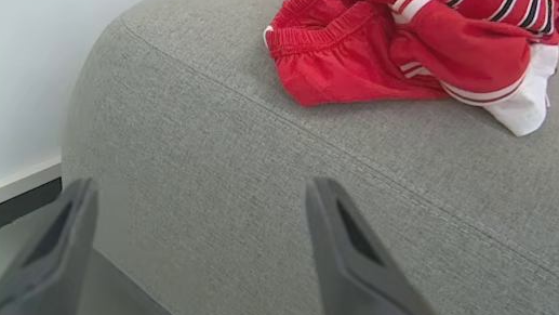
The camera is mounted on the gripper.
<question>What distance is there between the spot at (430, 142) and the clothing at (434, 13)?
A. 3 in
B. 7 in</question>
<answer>A</answer>
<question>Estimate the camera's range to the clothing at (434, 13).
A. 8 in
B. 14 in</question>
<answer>B</answer>
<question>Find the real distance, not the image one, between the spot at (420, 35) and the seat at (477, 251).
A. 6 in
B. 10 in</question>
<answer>A</answer>
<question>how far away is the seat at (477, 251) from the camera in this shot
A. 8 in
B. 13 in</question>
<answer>B</answer>
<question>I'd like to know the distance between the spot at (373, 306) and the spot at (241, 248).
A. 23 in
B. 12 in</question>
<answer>B</answer>
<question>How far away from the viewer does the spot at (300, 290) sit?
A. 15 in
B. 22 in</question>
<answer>A</answer>
